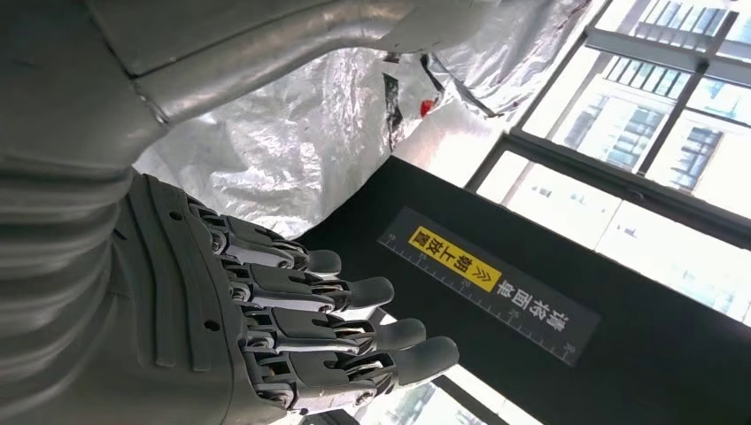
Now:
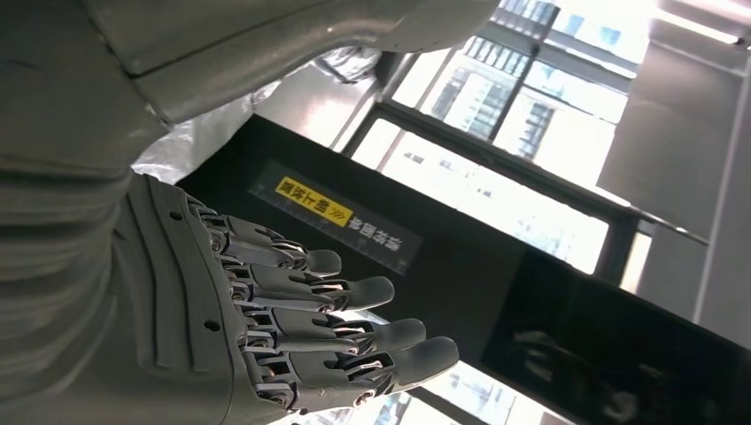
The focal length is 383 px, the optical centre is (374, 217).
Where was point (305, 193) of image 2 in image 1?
[442, 247]
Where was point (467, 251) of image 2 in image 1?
[669, 341]
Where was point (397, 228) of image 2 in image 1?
[559, 299]
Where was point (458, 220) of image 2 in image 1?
[652, 296]
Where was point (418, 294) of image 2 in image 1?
[595, 395]
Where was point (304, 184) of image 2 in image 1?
[441, 236]
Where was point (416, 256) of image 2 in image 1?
[589, 341]
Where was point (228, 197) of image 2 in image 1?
[357, 246]
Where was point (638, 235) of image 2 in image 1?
out of view
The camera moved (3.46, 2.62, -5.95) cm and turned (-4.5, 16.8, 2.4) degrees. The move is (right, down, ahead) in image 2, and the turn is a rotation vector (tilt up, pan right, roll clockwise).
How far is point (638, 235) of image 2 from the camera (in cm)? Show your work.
Match in image 1: out of view, so can't triangulate
Estimated depth ≈ 234.3 cm
